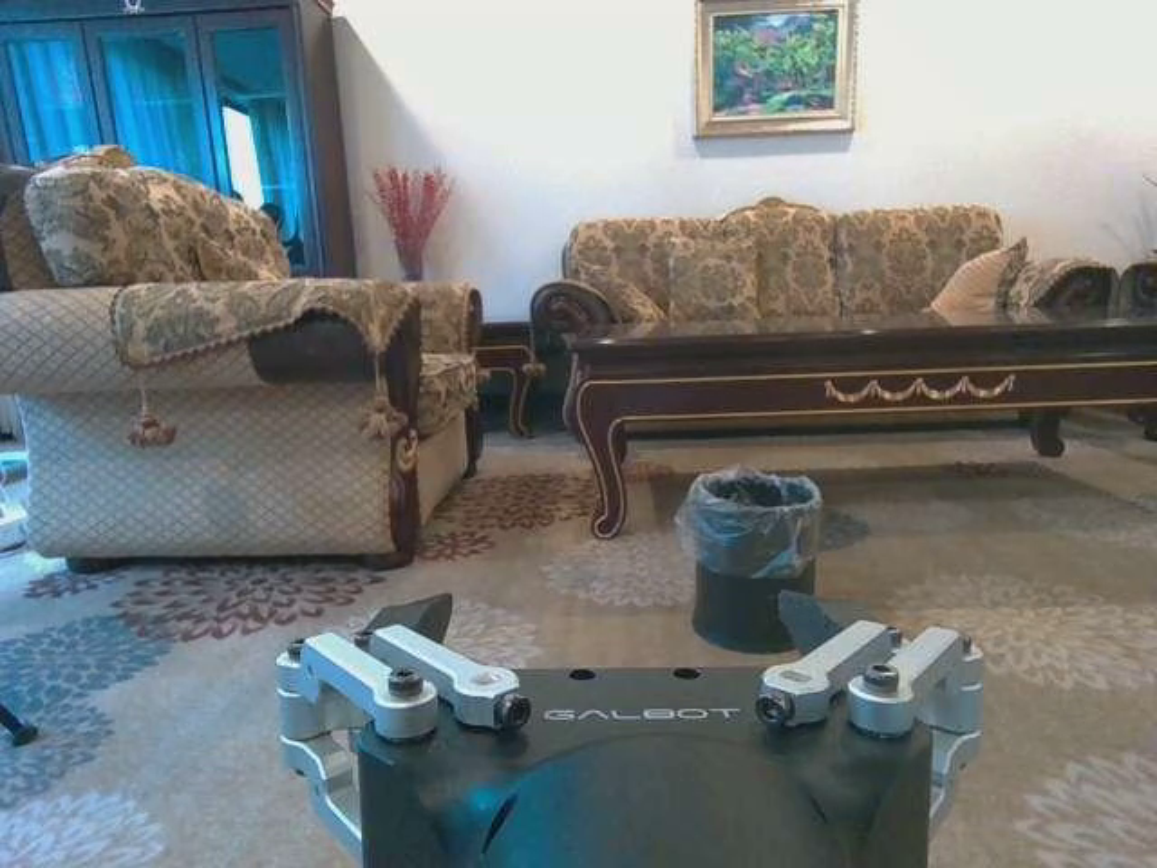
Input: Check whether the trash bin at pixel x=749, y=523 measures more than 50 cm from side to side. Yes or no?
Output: no
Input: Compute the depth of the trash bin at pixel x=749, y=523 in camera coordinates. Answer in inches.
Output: About 47.0 in.
